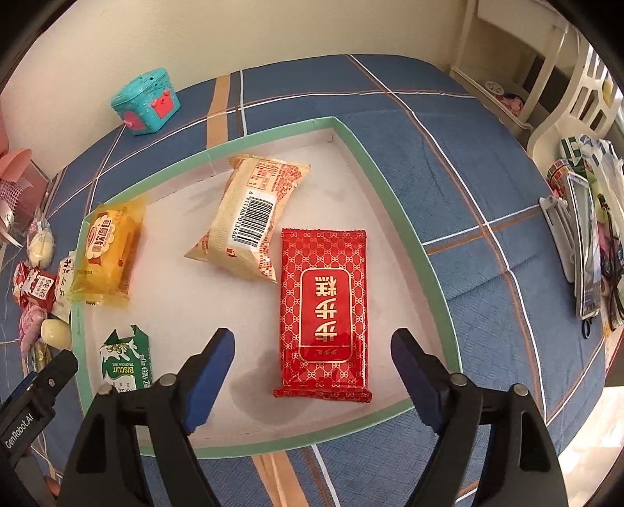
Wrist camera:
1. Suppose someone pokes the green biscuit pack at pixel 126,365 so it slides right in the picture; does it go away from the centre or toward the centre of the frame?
toward the centre
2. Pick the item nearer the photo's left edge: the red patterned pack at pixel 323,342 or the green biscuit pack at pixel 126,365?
the green biscuit pack
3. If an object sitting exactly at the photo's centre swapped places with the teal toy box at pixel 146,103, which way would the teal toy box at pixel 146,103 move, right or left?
right
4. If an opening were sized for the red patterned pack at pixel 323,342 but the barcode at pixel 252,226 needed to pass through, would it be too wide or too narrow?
too wide
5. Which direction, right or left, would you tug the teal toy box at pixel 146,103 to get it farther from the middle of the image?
left
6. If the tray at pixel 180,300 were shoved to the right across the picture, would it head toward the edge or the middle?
the middle
